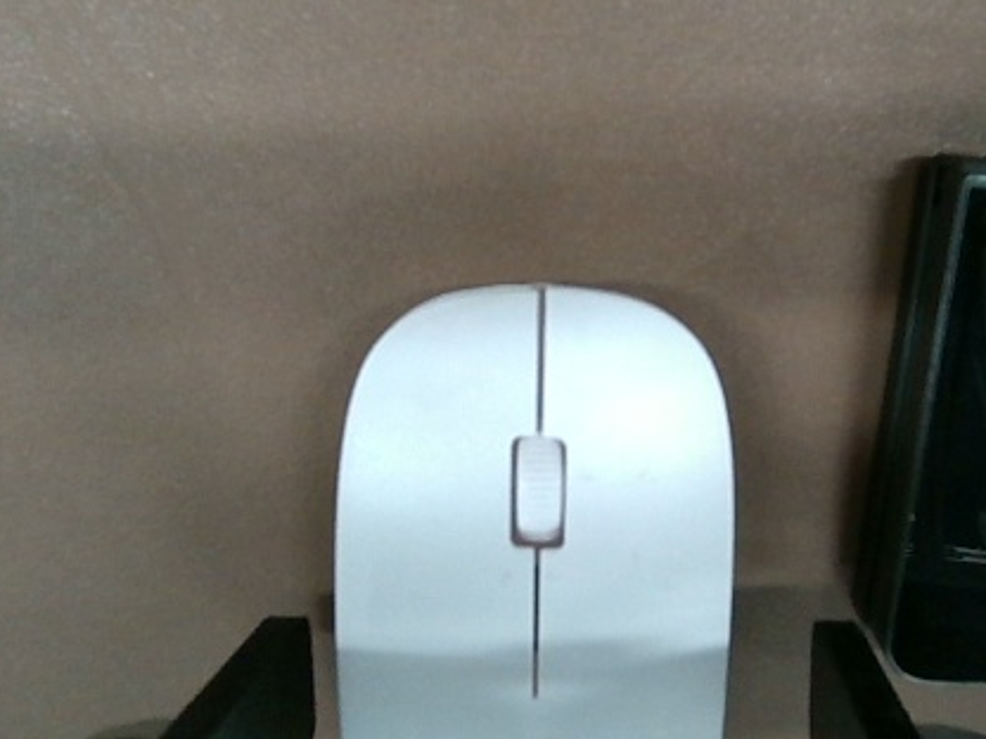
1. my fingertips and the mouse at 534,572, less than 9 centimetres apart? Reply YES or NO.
YES
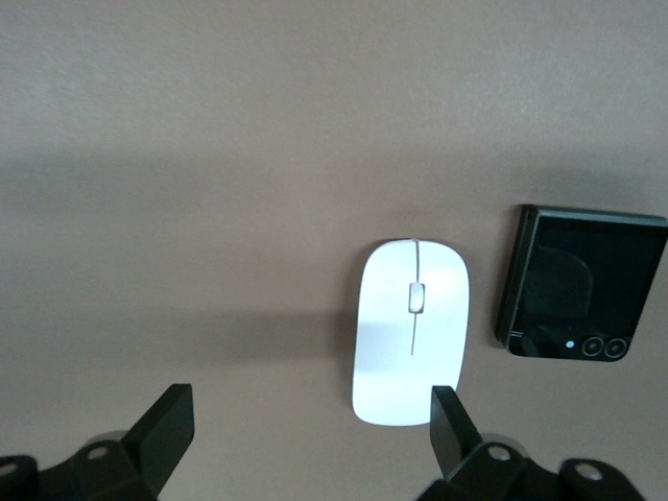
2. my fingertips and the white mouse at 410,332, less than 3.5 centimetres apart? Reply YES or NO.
NO
